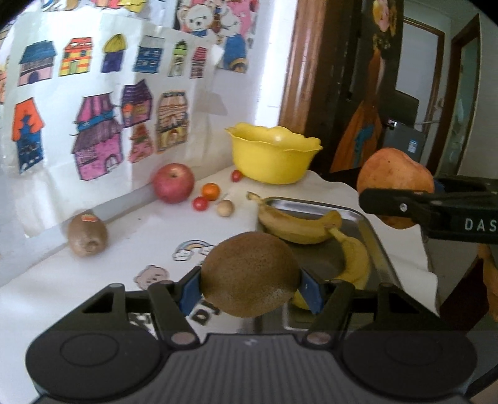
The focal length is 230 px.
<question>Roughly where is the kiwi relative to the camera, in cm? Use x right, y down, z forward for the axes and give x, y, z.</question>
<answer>(-0.1, 3.2, 12.6)</answer>
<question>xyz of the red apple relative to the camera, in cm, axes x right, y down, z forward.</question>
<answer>(-12.2, -5.0, 34.0)</answer>
